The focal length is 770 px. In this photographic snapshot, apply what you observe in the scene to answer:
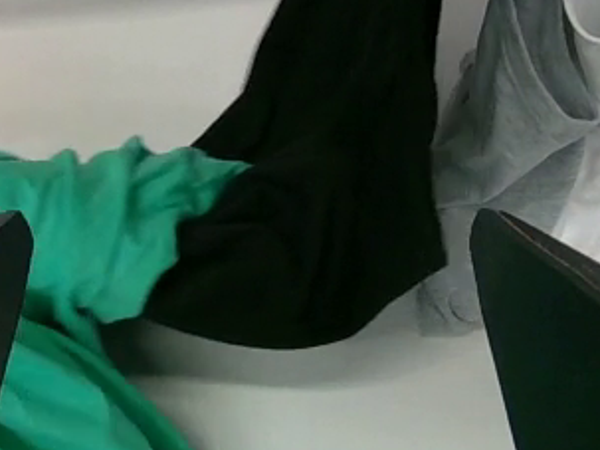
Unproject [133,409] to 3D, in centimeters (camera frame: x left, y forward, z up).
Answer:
(9.0, 42.4, -9.8)

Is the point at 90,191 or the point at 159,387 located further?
the point at 159,387

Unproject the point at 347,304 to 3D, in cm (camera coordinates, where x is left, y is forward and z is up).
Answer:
(-2.4, 41.6, -4.1)

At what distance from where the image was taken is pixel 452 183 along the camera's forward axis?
1.484 ft

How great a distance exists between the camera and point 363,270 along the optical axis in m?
0.41

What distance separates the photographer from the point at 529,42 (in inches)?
13.38

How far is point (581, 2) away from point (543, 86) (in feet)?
0.15

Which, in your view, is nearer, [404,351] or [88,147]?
[404,351]

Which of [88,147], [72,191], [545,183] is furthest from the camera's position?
[88,147]

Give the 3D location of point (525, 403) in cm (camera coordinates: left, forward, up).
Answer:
(-3.6, 12.9, -2.8)

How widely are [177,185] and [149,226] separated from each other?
0.096 ft

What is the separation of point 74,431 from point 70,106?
1.204 feet

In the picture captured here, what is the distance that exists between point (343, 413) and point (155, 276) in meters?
0.15

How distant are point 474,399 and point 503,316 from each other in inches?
13.28

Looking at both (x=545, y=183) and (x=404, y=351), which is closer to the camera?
(x=545, y=183)

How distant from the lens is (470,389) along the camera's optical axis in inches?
18.25

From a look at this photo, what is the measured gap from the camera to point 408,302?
1.634 feet

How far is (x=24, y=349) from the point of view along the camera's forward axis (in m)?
0.38

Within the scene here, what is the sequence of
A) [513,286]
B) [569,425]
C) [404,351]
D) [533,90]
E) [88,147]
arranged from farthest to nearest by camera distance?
[88,147], [404,351], [533,90], [513,286], [569,425]

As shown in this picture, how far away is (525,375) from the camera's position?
12.9 centimetres

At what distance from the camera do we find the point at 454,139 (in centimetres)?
44.9

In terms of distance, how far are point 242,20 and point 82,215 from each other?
0.33 meters

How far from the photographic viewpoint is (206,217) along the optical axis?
41.3cm
